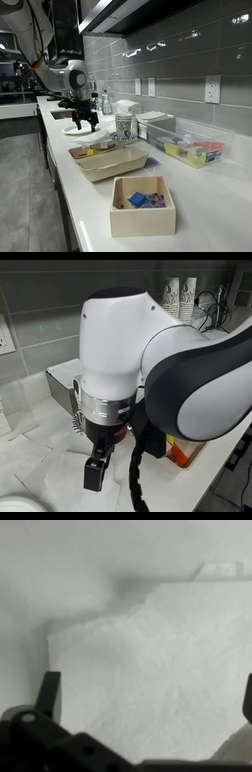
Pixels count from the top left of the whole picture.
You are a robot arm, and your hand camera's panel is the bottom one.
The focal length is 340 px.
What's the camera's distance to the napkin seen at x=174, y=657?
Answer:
232 mm
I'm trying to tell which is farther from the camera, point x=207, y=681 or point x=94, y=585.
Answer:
point x=207, y=681
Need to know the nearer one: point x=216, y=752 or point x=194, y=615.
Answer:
point x=194, y=615
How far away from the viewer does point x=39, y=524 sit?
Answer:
182 mm
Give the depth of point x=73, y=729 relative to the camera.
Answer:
246 mm
